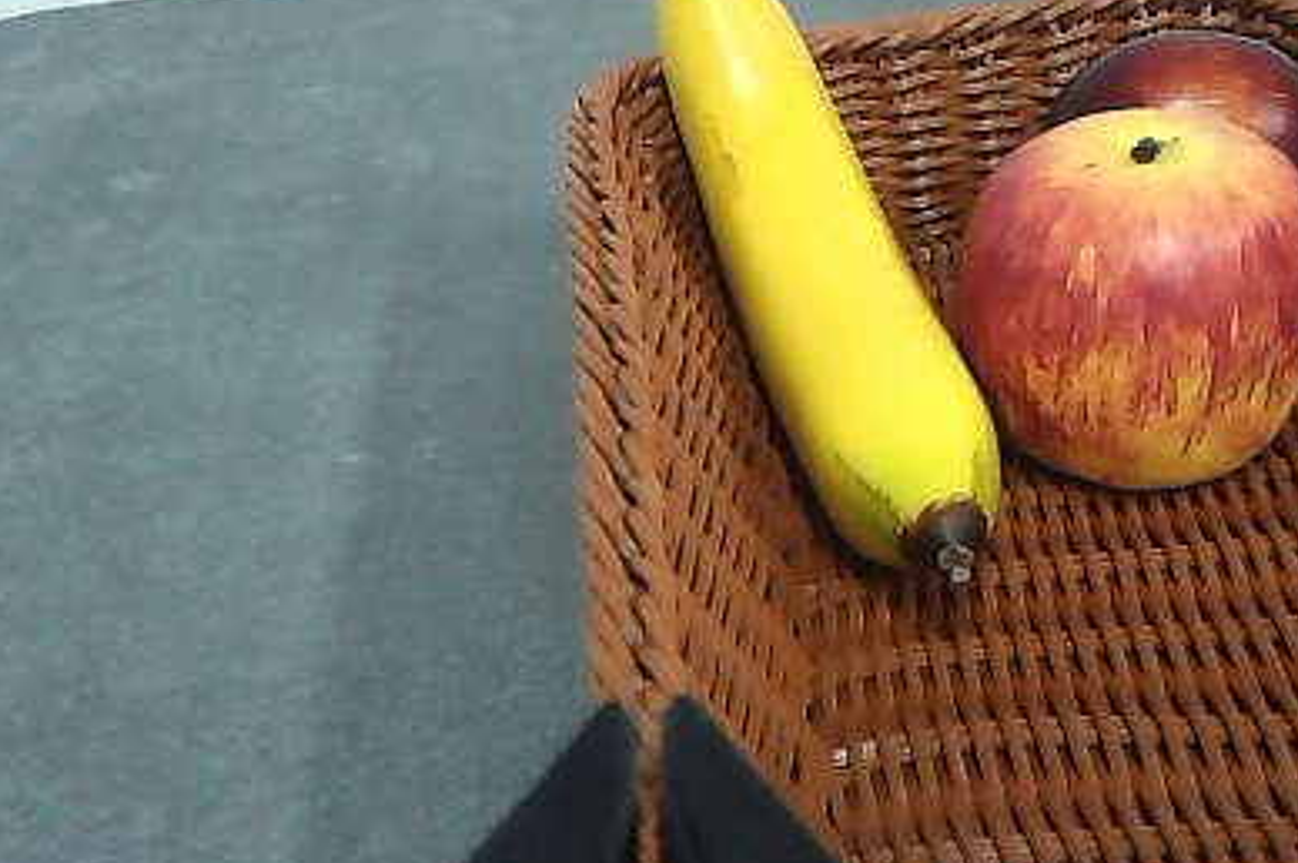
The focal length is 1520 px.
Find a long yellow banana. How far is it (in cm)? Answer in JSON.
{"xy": [881, 409], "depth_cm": 27.5}
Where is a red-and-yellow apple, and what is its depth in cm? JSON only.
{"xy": [1142, 275], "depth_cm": 27.9}
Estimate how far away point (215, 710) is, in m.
0.30
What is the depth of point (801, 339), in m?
0.30
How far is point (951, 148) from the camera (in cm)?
40.1
